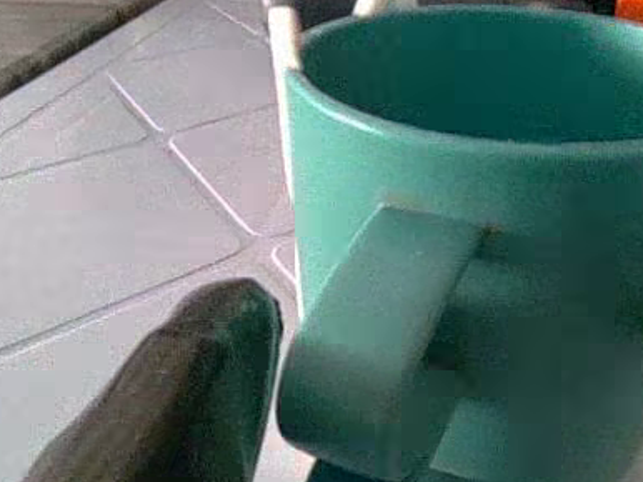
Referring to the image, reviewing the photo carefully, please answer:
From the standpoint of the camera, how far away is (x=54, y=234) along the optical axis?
0.240m

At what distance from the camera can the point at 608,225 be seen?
0.083 metres

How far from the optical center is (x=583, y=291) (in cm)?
8.9

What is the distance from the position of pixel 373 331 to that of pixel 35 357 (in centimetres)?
14.1

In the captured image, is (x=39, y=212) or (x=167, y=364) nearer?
(x=167, y=364)

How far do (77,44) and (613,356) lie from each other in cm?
41.7

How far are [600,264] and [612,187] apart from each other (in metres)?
0.013

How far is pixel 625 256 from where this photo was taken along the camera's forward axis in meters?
0.087

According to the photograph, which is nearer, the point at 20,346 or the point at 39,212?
the point at 20,346

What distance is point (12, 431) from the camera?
0.163 meters

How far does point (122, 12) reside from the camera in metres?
0.497

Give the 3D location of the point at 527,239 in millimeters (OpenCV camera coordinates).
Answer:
(26, 0, 83)

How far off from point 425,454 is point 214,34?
1.345 feet

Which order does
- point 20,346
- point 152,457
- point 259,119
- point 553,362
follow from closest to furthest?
point 152,457, point 553,362, point 20,346, point 259,119

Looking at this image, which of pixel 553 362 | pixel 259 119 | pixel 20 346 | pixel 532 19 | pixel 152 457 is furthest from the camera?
pixel 259 119

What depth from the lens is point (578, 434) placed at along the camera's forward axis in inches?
4.14

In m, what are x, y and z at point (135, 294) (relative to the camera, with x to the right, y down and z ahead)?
(-0.055, 0.016, 0.209)

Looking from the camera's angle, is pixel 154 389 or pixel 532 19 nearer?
pixel 154 389

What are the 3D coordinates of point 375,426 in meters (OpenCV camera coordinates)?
(0.005, 0.019, 0.067)

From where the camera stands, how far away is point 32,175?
10.99 inches

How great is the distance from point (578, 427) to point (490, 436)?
0.015 m

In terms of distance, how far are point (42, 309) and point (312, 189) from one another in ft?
0.433

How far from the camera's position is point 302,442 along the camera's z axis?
0.234ft
